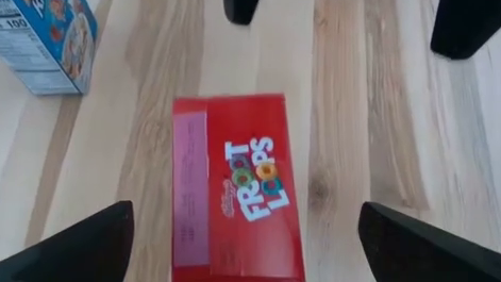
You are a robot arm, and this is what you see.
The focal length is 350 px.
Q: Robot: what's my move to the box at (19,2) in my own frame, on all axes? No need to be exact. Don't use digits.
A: Left by twelve centimetres, then up by seven centimetres, then forward by eleven centimetres.
